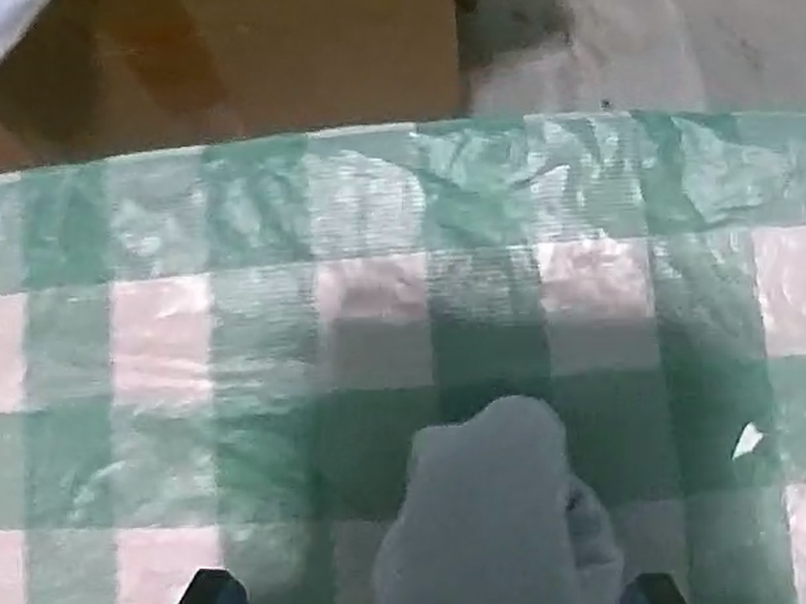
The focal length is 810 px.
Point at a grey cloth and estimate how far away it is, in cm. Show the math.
Pixel: (499, 573)
Edges: (399, 516), (623, 560)
Apparent size = √((623 − 399)² + (560 − 516)²) = 228 px
Real size ≈ 4.9 cm
Distance = focal length × real size ÷ apparent size = 810 × 4.9 ÷ 228 = 17.4 cm
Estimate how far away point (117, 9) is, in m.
0.395
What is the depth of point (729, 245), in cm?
20.7
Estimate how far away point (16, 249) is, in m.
0.218
